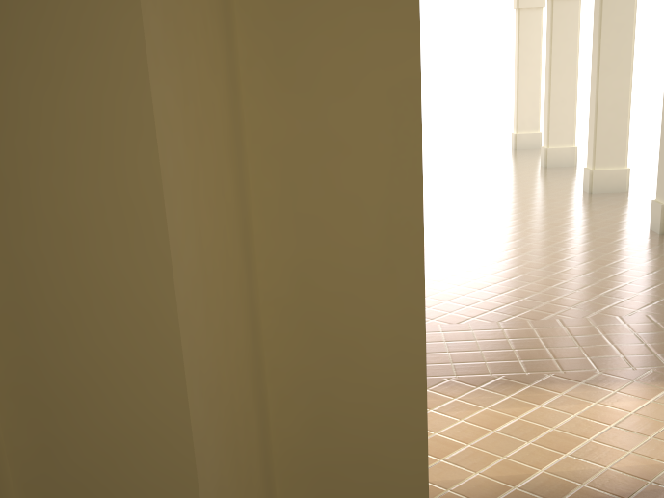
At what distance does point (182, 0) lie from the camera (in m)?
1.49

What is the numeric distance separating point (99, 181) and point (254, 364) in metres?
0.97

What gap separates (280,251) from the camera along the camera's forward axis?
228cm

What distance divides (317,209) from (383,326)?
367mm

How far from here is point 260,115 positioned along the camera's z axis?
7.23 feet

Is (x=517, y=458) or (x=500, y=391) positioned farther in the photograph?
(x=500, y=391)

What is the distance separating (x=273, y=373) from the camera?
2353 millimetres

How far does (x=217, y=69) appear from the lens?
5.95 ft

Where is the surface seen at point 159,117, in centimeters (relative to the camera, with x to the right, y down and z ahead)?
(-25, -19, 125)

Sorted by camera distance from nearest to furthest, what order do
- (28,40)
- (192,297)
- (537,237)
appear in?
1. (28,40)
2. (192,297)
3. (537,237)

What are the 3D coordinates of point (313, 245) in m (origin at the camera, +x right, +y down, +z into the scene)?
(-0.05, -0.01, 2.27)

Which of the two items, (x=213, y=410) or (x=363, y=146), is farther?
(x=363, y=146)

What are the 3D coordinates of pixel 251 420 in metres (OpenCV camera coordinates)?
(-0.19, 0.41, 1.99)

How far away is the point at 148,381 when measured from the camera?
1.31 m

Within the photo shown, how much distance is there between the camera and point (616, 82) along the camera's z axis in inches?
605

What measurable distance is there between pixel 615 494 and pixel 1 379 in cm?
450

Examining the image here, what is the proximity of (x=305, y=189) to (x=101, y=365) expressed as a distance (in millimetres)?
1038

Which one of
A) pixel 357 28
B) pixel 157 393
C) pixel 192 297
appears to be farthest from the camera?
pixel 357 28

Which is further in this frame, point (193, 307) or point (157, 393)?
point (193, 307)

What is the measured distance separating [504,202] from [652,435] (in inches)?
385

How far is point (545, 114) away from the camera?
64.0 ft

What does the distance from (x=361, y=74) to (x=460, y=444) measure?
4.12m

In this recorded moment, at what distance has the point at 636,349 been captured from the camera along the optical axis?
7.49 meters
